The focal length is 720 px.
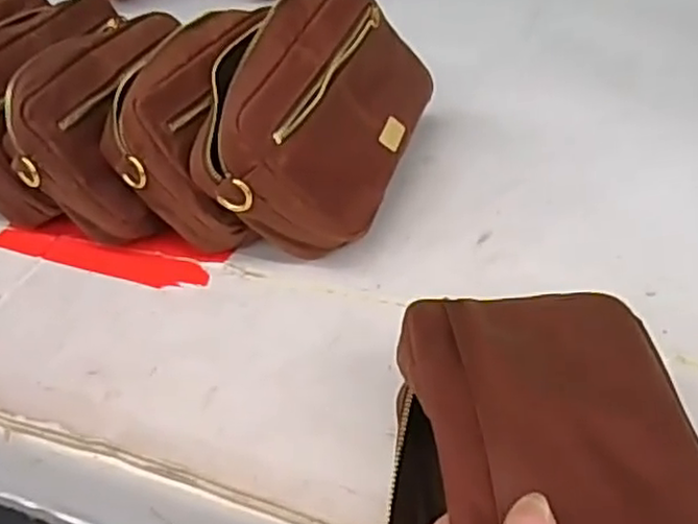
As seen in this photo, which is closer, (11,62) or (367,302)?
(367,302)

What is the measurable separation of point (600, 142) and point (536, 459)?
0.35 meters

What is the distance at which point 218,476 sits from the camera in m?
0.37

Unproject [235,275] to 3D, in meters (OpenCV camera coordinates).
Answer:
(-0.080, 0.009, 0.502)

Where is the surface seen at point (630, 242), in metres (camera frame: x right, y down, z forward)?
(0.192, -0.014, 0.493)

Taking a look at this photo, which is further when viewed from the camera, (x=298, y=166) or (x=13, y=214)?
(x=13, y=214)

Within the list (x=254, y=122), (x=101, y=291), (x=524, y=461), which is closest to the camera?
(x=524, y=461)

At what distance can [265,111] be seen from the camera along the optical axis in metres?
0.45

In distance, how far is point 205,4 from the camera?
0.94 meters

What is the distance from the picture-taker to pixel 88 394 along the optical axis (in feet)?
1.39

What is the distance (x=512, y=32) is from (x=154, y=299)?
0.45 meters

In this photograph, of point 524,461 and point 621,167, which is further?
point 621,167

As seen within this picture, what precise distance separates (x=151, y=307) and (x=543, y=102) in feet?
1.18

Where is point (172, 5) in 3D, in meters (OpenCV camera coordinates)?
(-0.230, -0.334, 0.924)

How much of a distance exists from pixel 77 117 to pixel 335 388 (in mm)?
257

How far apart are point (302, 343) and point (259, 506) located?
112mm

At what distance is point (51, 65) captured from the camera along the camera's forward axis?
0.50 m

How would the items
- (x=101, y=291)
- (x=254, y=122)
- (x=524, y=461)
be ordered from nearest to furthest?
(x=524, y=461) → (x=254, y=122) → (x=101, y=291)

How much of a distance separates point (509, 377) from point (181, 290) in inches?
10.33

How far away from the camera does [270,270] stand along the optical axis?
50.1 cm

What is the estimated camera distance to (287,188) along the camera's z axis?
45.3cm

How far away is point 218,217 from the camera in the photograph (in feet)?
1.57

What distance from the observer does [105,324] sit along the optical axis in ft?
1.55
